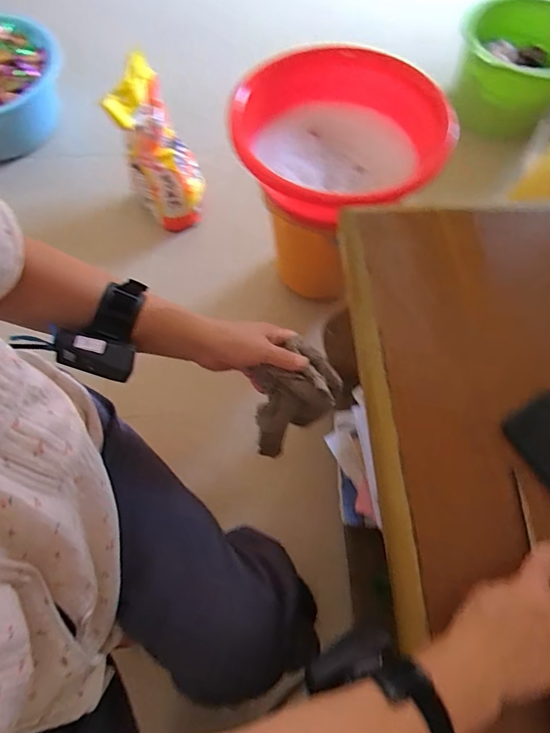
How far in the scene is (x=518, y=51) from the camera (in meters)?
1.303

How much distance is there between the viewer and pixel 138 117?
3.397ft

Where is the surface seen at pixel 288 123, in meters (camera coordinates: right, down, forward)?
(0.026, -0.471, 0.870)

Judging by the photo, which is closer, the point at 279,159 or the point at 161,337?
the point at 161,337

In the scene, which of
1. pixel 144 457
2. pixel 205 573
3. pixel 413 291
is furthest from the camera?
pixel 413 291

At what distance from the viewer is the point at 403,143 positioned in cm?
82.9

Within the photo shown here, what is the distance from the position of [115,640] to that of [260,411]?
10.53 inches

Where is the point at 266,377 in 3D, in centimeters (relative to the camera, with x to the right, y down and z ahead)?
(-1.0, 1.1, 48.6)

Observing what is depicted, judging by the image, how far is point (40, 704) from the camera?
33.9cm

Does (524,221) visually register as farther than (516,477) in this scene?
Yes

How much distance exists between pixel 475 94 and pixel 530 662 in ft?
4.635

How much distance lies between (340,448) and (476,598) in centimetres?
46.3

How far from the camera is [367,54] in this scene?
831 millimetres

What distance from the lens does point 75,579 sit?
335 mm

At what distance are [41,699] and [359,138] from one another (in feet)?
2.995

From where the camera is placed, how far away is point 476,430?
495 millimetres

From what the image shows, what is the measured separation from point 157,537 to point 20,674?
0.625ft

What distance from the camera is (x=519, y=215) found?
1.952 ft

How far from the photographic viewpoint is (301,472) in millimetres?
1033

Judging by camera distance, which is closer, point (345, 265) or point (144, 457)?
point (144, 457)

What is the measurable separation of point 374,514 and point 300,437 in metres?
0.329

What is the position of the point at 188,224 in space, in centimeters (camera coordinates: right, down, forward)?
(-22.8, -37.3, 118.2)

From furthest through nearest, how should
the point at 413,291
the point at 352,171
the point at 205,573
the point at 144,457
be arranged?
the point at 352,171
the point at 413,291
the point at 144,457
the point at 205,573
